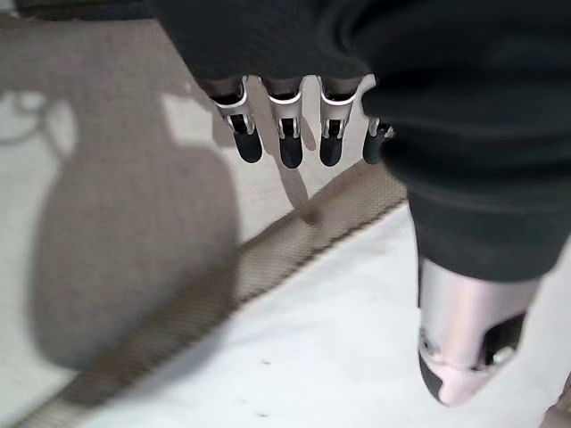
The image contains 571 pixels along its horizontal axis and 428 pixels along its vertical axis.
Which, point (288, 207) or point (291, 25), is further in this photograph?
point (288, 207)

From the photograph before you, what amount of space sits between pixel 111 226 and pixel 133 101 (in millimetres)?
98

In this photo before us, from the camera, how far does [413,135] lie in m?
0.07

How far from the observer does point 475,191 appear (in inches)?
2.44

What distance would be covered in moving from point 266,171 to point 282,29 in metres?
0.17

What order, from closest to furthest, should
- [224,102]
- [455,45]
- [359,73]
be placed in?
[455,45]
[359,73]
[224,102]

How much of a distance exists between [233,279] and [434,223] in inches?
6.69

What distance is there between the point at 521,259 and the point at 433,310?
0.03 metres

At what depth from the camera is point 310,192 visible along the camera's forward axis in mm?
242

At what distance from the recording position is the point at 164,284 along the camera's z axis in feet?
0.71

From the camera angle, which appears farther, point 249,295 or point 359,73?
point 249,295

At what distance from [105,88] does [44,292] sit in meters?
0.16

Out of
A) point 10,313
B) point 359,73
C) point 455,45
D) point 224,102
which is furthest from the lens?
point 10,313

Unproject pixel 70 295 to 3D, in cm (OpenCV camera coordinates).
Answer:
(-16.0, 4.7, 20.1)

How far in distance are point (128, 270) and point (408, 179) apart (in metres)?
0.21

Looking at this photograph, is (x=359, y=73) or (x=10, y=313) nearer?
(x=359, y=73)

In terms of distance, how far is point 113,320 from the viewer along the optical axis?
207mm

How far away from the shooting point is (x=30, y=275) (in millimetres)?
195

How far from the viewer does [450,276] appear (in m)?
0.08

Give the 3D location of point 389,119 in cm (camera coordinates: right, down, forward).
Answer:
(2.4, -2.8, 6.9)

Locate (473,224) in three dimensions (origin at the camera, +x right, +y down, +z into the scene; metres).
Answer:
(0.045, -0.002, 0.069)

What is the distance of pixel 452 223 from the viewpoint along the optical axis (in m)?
0.07

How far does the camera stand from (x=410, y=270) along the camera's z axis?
26.1cm
